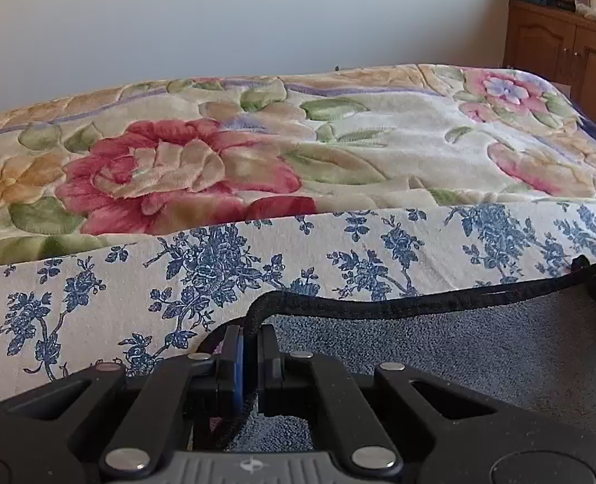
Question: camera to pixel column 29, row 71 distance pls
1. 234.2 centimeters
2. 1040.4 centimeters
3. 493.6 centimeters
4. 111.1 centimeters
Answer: 4

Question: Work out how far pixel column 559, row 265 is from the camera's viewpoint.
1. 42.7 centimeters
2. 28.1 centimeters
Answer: 2

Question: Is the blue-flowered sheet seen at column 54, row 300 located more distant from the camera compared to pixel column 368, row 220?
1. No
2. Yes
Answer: 1

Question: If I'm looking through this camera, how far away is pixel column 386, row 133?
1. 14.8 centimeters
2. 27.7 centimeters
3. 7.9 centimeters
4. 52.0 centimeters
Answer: 4

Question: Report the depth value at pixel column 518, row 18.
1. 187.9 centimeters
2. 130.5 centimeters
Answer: 2

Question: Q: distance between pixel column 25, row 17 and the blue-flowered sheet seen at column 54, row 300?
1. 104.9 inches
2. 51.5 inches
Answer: 2

